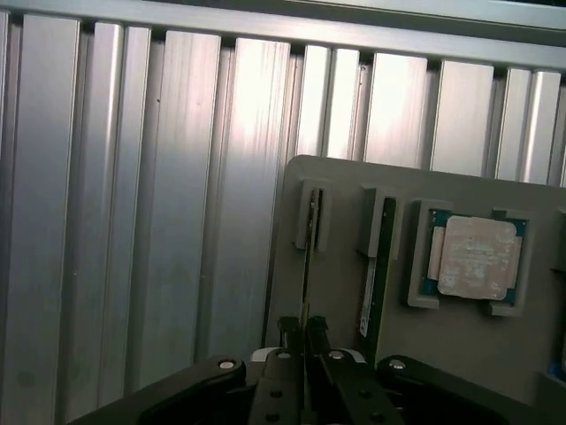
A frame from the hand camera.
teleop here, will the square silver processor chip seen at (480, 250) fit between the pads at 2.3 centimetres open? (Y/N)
N

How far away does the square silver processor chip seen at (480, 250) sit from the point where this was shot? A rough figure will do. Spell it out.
Eighteen centimetres

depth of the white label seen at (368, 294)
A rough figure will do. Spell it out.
Eighteen centimetres

